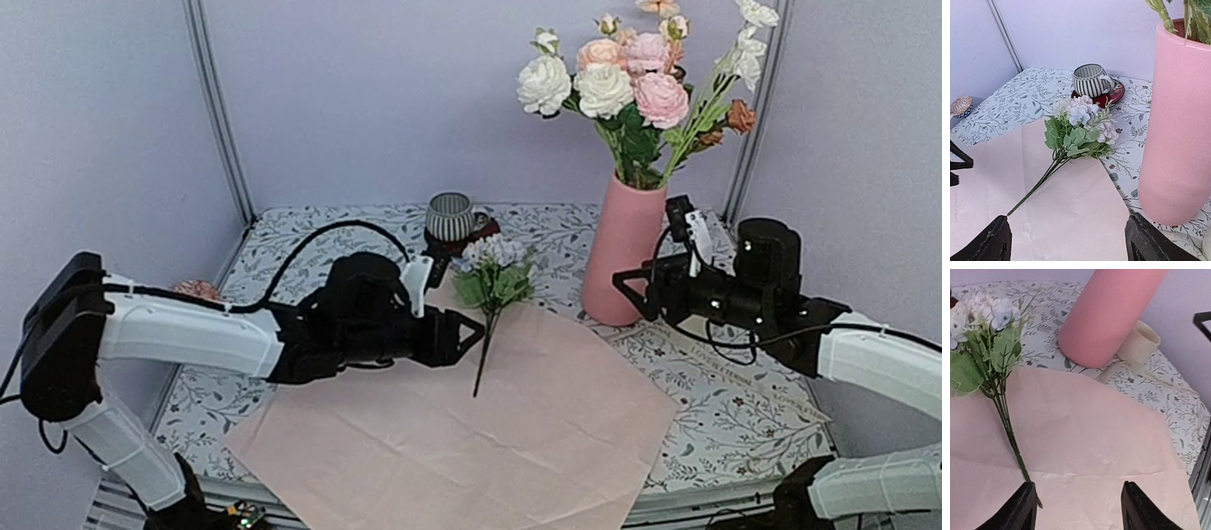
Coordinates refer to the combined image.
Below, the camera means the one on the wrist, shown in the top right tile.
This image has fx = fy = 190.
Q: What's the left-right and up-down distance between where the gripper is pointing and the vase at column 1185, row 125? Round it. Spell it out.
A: Nine centimetres right, then four centimetres up.
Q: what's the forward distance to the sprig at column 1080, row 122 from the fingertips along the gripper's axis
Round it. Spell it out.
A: Twenty-four centimetres.
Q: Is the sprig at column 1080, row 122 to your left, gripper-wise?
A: Nope.
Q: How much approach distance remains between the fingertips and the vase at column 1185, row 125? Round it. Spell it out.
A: Five centimetres.
